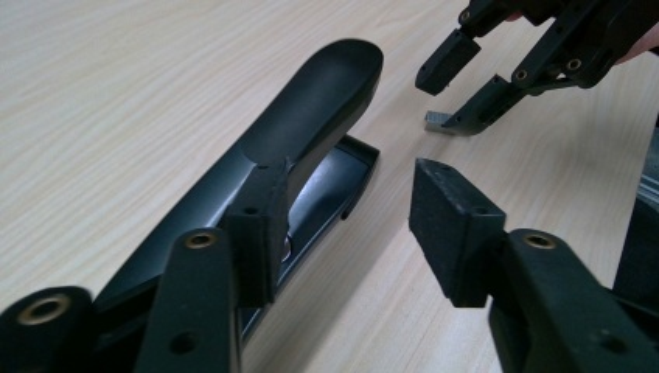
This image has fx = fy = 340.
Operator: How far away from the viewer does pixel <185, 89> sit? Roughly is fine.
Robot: approximately 0.28 m
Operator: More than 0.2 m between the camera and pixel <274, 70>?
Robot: yep
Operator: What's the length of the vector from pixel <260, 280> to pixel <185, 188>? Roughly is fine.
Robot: approximately 0.17 m
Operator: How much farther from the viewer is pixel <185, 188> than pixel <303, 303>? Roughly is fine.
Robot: approximately 0.04 m
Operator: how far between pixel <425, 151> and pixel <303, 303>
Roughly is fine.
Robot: approximately 0.14 m
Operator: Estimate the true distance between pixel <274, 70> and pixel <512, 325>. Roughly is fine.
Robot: approximately 0.28 m
